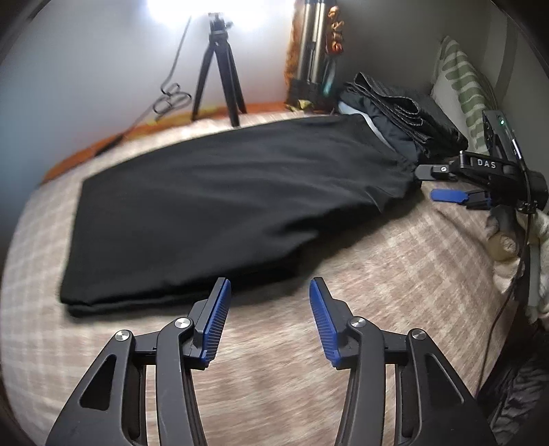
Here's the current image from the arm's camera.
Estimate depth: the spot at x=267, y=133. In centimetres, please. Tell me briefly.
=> The estimated depth of the spot at x=267, y=133 from the camera is 30.4 centimetres.
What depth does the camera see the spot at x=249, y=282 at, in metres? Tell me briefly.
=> The spot at x=249, y=282 sits 0.169 metres from the camera.
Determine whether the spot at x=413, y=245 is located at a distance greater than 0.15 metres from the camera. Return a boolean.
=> True
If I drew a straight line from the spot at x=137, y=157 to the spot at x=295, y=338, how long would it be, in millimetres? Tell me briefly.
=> The Euclidean distance from the spot at x=137, y=157 to the spot at x=295, y=338 measures 312 millimetres.
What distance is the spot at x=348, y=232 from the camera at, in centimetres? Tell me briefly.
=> The range from the camera to the spot at x=348, y=232 is 21.0 centimetres.
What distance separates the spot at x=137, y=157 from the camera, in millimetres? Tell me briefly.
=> Relative to the camera, the spot at x=137, y=157 sits at a depth of 259 millimetres.
